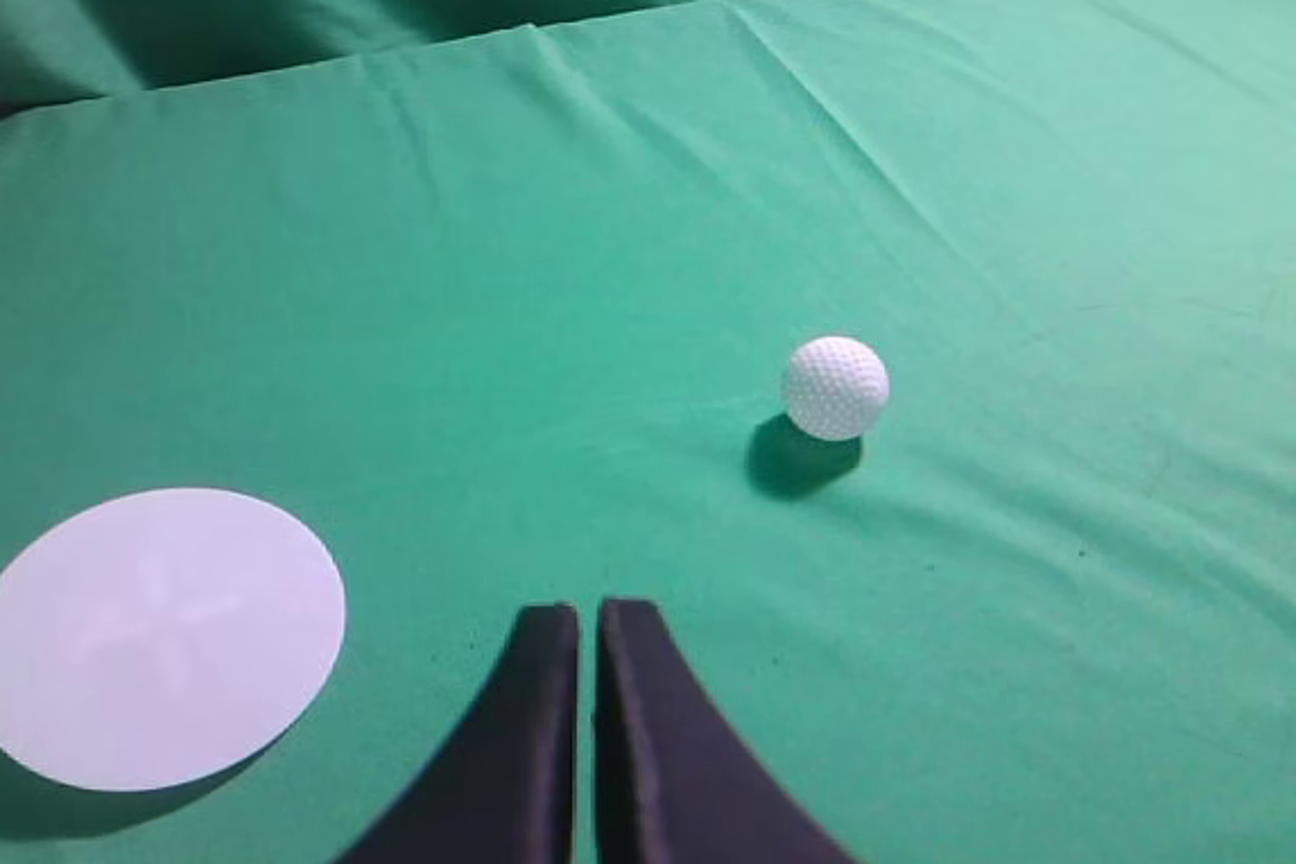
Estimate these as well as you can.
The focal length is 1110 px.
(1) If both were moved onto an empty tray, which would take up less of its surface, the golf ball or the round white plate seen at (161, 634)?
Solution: the golf ball
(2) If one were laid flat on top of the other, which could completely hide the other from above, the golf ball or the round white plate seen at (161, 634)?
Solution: the round white plate
